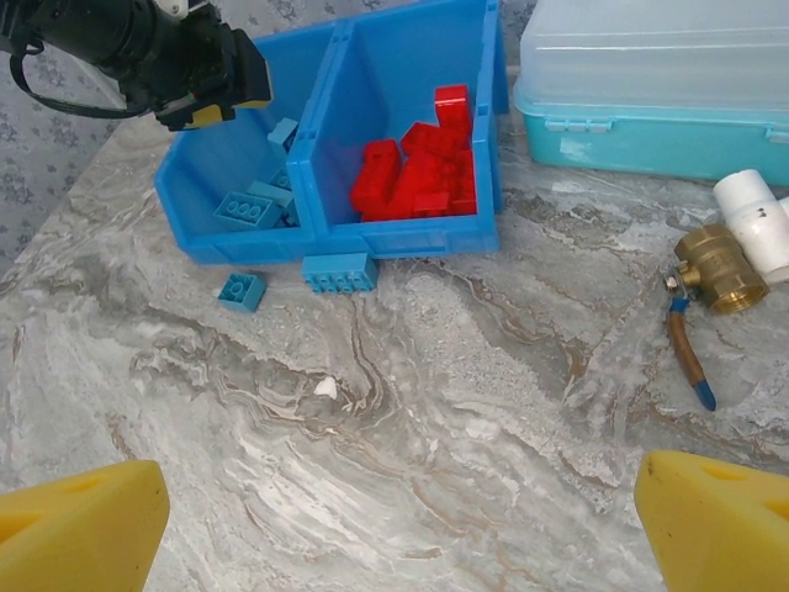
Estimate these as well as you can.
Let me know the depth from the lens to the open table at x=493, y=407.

35.4 cm

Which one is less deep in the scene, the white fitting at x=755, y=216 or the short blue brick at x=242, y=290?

the white fitting

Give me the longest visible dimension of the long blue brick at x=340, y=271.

6.7 cm

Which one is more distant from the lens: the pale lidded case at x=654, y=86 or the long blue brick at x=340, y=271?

the long blue brick

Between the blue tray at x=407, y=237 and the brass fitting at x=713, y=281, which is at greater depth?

the blue tray

